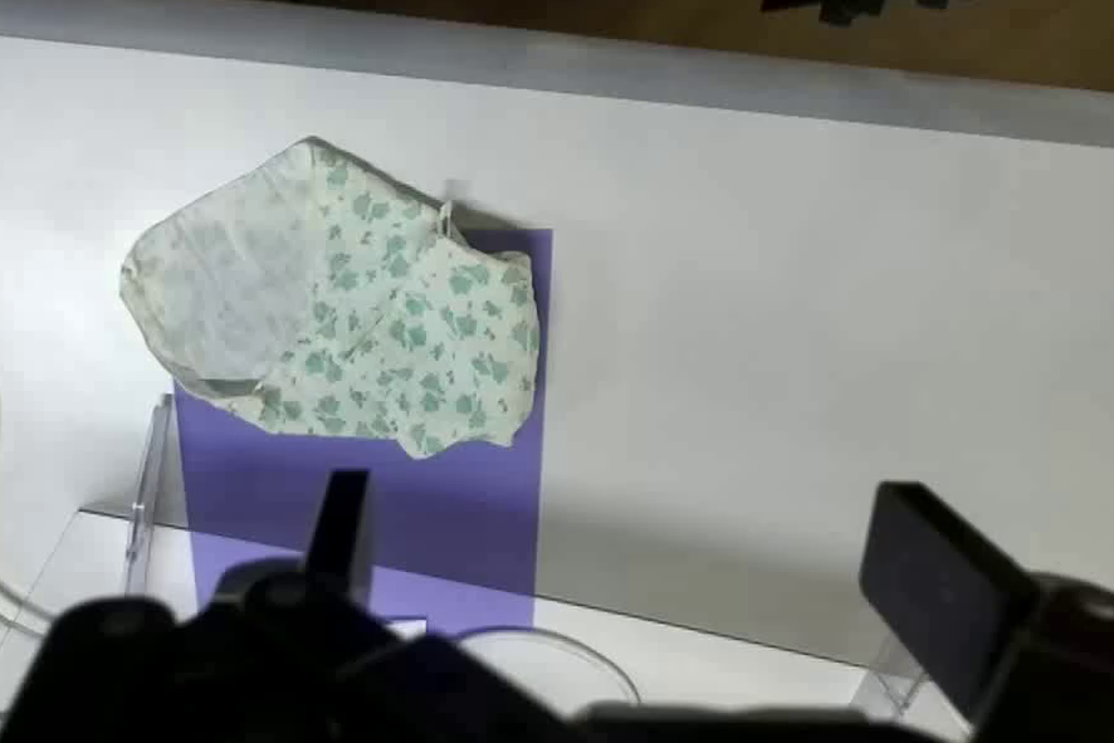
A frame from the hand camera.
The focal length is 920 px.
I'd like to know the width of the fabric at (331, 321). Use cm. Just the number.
18.7
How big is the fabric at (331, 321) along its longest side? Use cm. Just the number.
26.6
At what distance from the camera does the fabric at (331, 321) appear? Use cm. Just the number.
61.8
